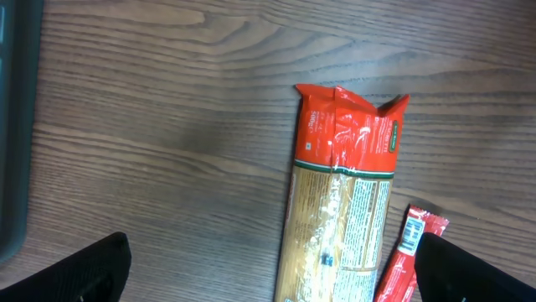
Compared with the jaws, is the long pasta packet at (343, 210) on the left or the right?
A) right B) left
A
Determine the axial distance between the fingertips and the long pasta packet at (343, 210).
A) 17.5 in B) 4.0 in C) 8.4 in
B
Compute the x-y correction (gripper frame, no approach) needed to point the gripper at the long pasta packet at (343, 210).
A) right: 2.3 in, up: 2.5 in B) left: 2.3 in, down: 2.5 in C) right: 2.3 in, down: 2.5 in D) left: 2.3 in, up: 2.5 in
C
